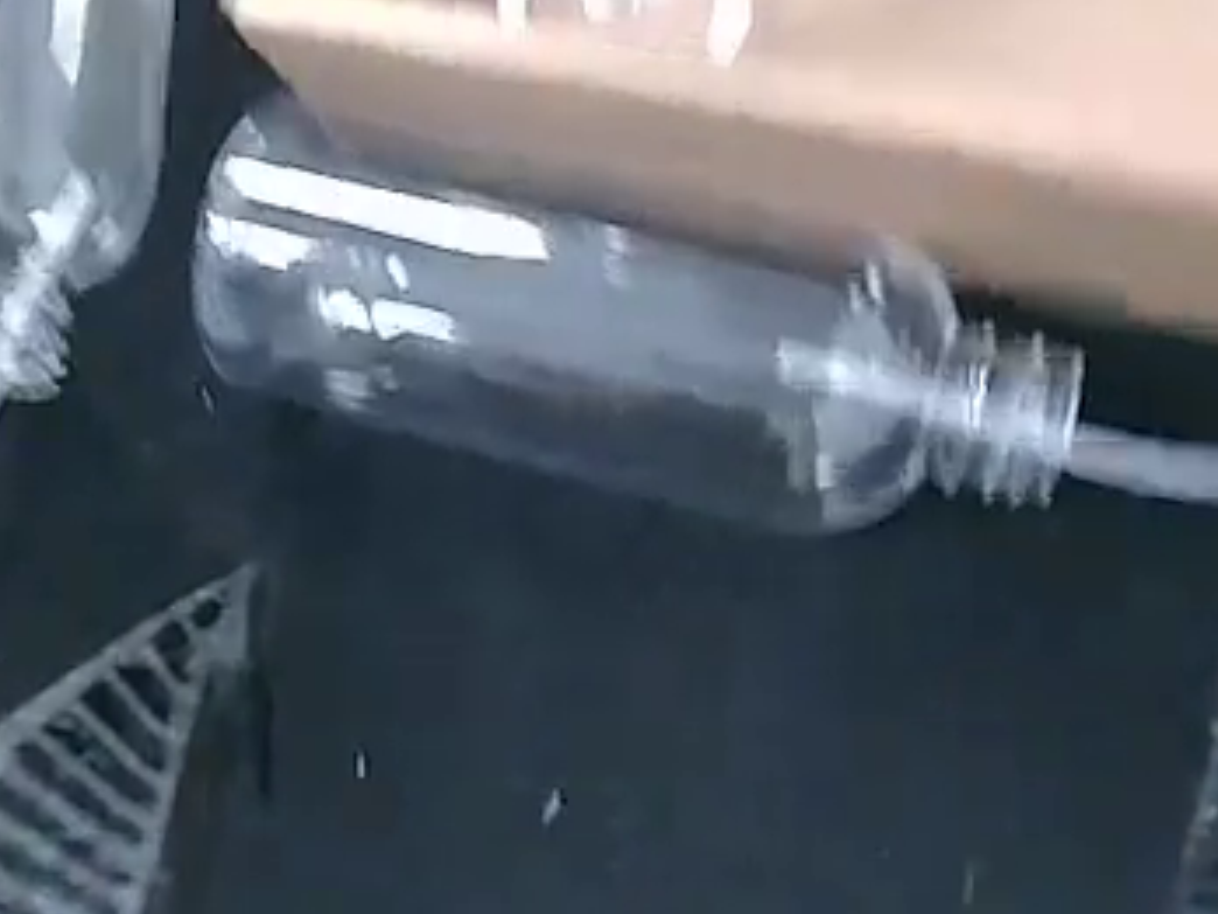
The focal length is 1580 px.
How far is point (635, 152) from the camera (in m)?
0.209
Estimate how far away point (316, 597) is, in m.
0.240
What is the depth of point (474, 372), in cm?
22.1
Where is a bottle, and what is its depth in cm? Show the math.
Location: (600, 351)
Opposite edges: (200, 234), (1067, 444)
Apparent span = sqrt((1067 - 200)^2 + (444 - 234)^2) = 892 px
Actual span: about 12.2 cm
Depth = focal length * actual span / apparent span = 1580 * 12.2 / 892 = 21.6 cm
